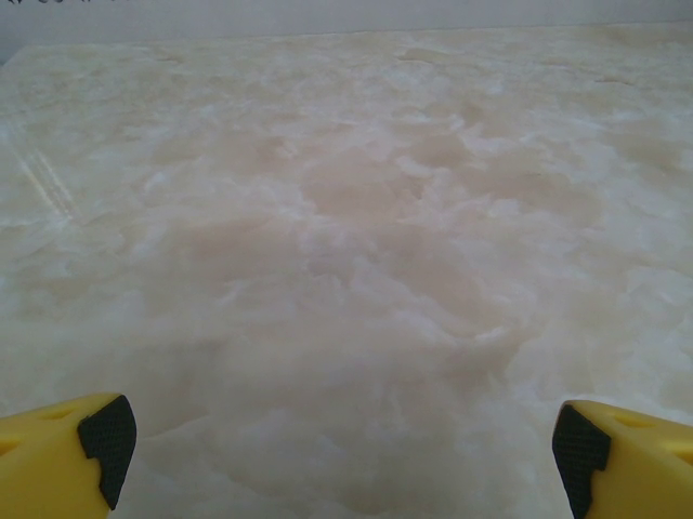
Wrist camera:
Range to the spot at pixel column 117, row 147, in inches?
11.1 inches

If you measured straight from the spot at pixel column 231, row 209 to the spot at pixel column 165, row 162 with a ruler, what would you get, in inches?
2.7 inches

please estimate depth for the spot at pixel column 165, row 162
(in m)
0.269 metres

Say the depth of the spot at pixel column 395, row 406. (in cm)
16.2 centimetres

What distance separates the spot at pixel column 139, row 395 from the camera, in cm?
16.7 centimetres

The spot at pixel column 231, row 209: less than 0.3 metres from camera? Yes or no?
Yes

